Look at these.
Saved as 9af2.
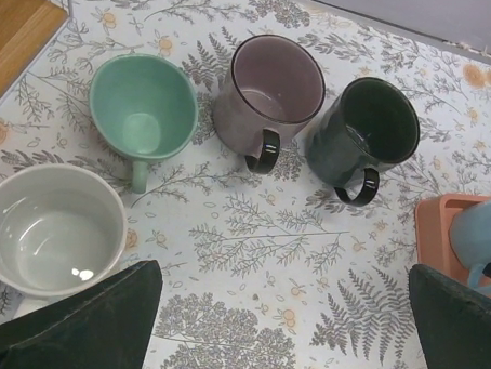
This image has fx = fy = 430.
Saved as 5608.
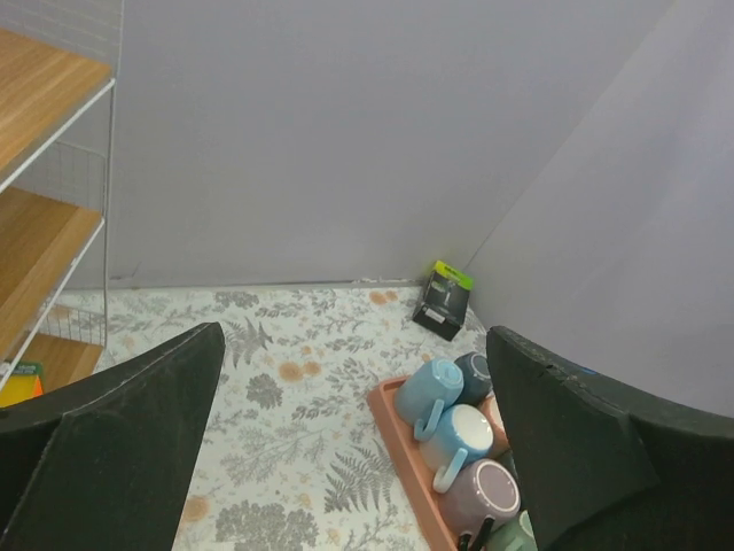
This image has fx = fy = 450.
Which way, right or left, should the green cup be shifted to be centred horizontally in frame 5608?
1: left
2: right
1: left
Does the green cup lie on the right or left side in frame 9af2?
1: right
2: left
2: left
